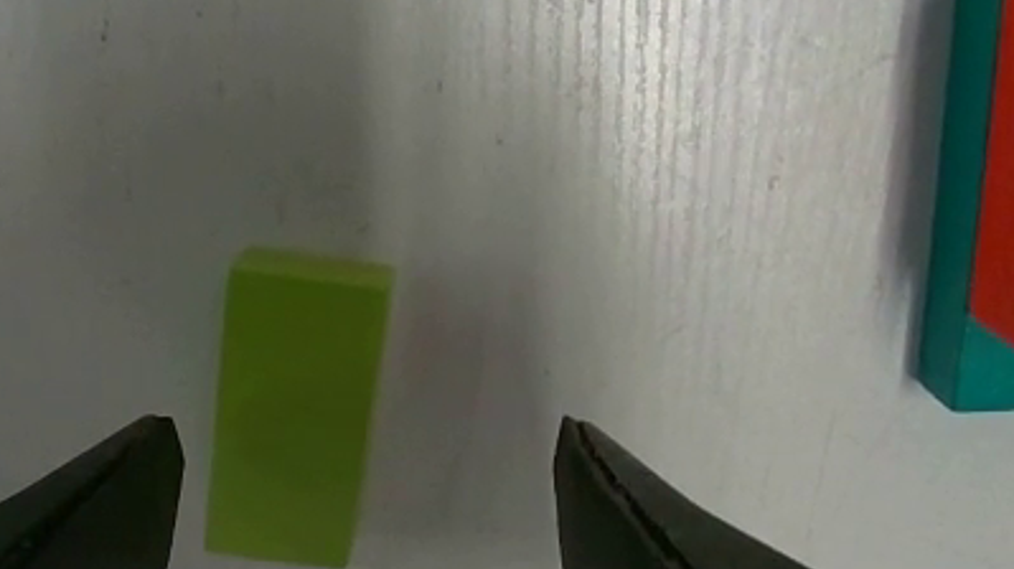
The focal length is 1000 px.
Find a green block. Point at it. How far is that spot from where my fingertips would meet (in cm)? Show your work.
Where the fingertips would meet: pixel (365, 443), depth ≈ 14.9 cm
Green block: pixel (301, 349), depth ≈ 15.5 cm
Forward = object depth - fingertip depth = 15.5 - 14.9 = 0.6 cm
Right of the fingertips ≈ -1.0 cm
Down from the fingertips ≈ -1.4 cm
Total distance = sqrt(forward^2 + right^2 + down^2) = sqrt(0.6^2 + (-1.0)^2 + (-1.4)^2) = 1.8 cm
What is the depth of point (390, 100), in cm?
15.1
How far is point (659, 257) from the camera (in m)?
0.16
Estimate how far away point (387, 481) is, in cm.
17.4
